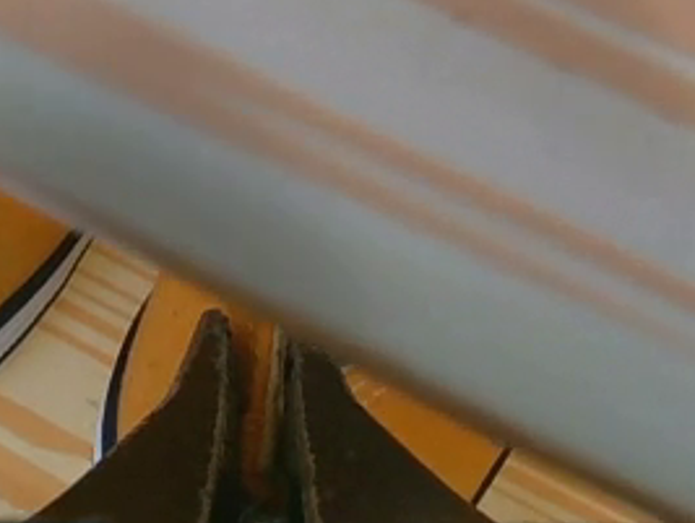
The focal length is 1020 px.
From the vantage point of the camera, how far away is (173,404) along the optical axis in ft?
0.355

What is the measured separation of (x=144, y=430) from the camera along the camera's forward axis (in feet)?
0.329

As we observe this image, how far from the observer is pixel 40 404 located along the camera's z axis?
211mm

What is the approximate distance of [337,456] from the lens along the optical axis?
0.311 ft

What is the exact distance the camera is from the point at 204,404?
0.355ft

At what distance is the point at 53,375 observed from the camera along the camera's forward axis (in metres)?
0.213

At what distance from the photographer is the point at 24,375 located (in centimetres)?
21.3
